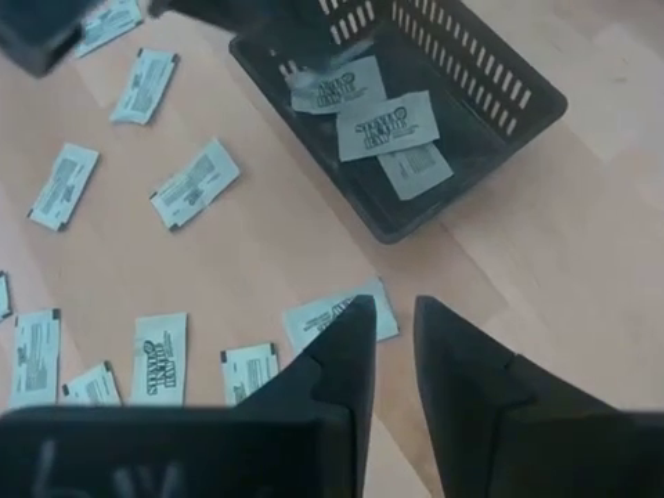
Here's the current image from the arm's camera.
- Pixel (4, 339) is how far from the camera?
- Maybe 31.3 cm.
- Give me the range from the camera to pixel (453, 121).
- The camera is 27.2 cm from pixel (453, 121).
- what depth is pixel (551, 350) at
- Somewhere near 23.4 cm.
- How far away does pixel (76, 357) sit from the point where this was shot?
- It's roughly 29.7 cm from the lens.
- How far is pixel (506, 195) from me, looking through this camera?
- Somewhere near 25.8 cm.
